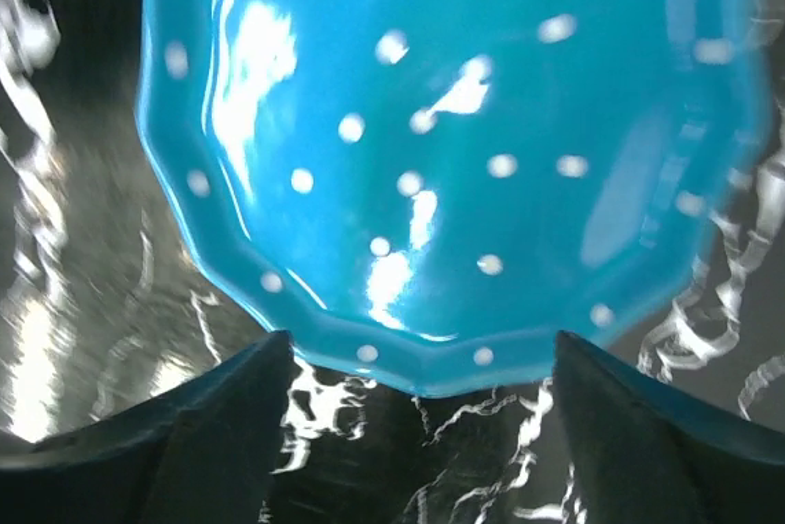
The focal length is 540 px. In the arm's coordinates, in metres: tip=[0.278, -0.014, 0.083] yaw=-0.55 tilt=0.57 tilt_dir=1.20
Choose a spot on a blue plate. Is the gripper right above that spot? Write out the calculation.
Blue plate: pixel (437, 150)
Going straight down, the gripper lands at: (438, 277)
Offset right in the image ≈ 0.000 m
Offset up in the image ≈ 0.047 m
Image right, in the arm's axes = (cos(yaw), sin(yaw)) = (cos(-0.55), sin(-0.55)) = (0.853, -0.523)
Image up, in the arm's axes = (-sin(yaw), cos(yaw)) = (0.523, 0.853)
Move = offset right · image right + offset up · image up = 0.000 · (0.853, -0.523) + 0.047 · (0.523, 0.853) = (0.025, 0.040) m
New position = tip + move = (0.278, -0.014) + (0.025, 0.040) = (0.303, 0.026) m
Length of the move = √(0.025² + 0.040²) = 0.047 m
Lined up (within 0.02 m)? 0.047 ≥ 0.02, so no
